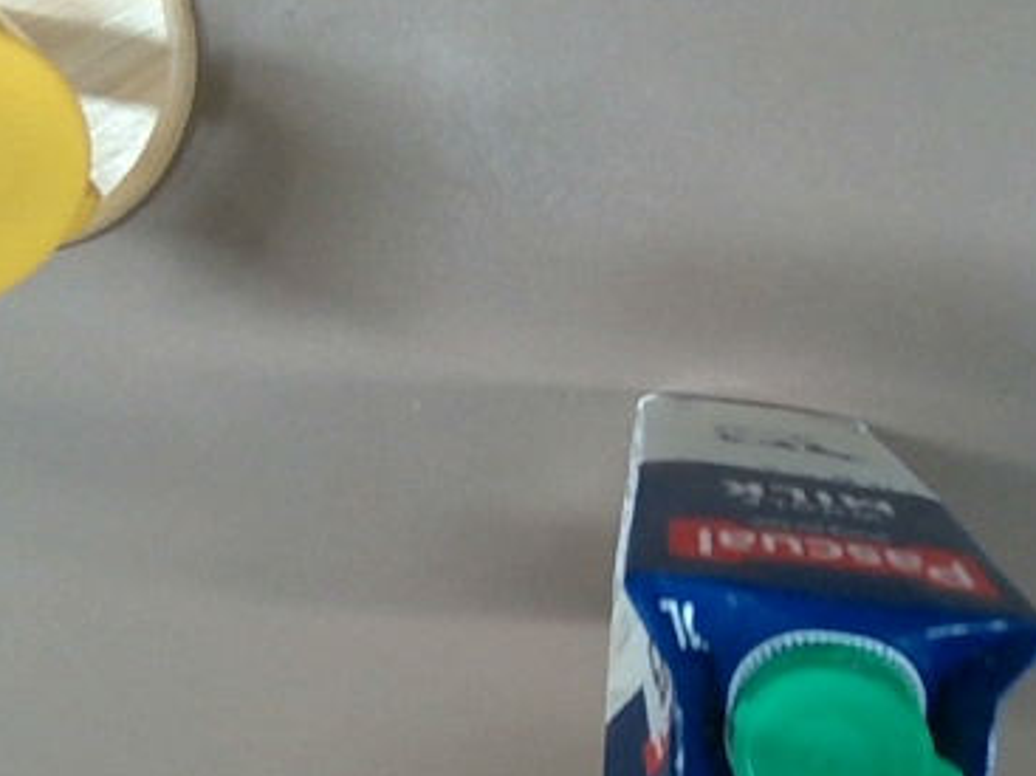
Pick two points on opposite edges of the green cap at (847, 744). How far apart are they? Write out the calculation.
Real span: about 3.1 cm
Opposite edges: (729, 744), (932, 744)
Span in pixels = 932 - 729 = 203 px
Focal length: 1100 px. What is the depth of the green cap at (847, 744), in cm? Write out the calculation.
Depth = focal length * real span / span in pixels = 1100 * 3.1 / 203 = 16.8 cm
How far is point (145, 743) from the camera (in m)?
0.403
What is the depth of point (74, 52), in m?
0.344
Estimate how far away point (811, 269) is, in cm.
35.2
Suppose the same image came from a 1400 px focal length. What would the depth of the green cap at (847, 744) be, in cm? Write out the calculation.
Depth = focal length * real span / span in pixels = 1400 * 3.1 / 203 = 21.4 cm
